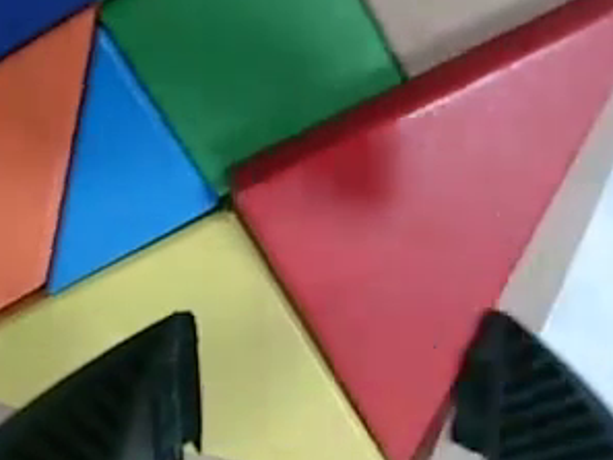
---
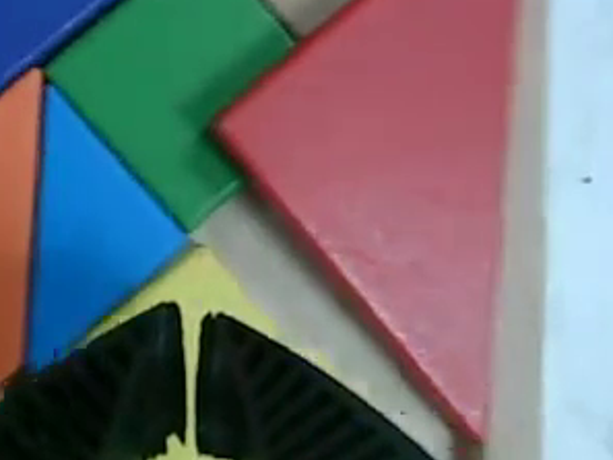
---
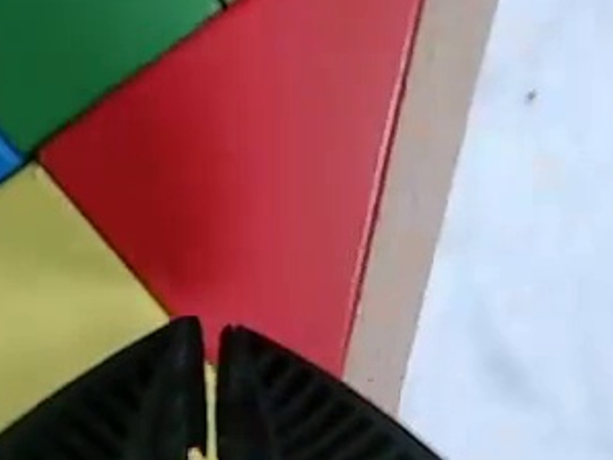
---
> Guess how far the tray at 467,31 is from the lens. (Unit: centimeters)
13.5 centimetres
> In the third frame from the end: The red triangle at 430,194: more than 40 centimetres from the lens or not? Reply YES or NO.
NO
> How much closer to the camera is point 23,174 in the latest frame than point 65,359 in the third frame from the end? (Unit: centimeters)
3.3 centimetres
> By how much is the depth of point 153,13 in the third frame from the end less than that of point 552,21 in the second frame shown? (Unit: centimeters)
2.6 centimetres
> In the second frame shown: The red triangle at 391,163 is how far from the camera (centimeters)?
16.2 centimetres
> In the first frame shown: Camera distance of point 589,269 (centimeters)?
17.0 centimetres
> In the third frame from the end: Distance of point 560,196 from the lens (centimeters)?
16.3 centimetres
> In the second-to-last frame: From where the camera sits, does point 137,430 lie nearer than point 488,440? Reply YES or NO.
YES
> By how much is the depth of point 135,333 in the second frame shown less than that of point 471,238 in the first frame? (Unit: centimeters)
4.1 centimetres
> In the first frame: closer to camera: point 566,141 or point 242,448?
point 566,141
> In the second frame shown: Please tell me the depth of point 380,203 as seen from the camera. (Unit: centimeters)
16.1 centimetres
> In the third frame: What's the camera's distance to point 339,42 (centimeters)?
13.5 centimetres
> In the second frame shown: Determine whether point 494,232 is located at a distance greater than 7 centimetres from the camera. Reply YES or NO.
YES
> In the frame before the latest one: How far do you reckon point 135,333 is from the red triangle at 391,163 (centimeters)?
5.9 centimetres
